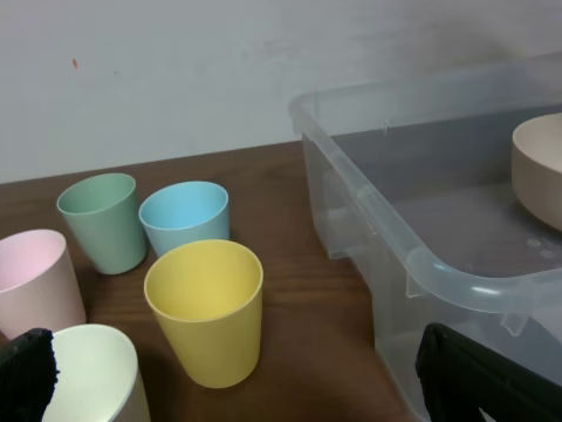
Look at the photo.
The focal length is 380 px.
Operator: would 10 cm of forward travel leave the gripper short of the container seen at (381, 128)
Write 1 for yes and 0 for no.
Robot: 1
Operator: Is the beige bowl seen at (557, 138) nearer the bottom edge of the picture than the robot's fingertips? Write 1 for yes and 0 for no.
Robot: 0.
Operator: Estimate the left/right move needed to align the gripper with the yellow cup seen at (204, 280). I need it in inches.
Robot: I'd say 0.7 in left.
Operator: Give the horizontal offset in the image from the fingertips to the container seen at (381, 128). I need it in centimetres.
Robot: Around 15.0 cm right.
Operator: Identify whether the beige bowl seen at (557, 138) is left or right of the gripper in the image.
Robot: For the beige bowl seen at (557, 138), it's right.
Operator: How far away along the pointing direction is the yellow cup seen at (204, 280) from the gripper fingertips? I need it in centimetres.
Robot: Still 16.2 cm.
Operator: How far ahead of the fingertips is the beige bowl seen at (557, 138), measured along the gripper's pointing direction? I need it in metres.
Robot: 0.298 m more.
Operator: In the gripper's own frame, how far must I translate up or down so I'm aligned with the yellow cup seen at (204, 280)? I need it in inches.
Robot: The gripper should go 3.9 in down.
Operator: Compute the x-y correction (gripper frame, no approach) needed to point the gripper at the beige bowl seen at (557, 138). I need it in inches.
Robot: It's 12.9 in right and 1.1 in down in the gripper's frame.
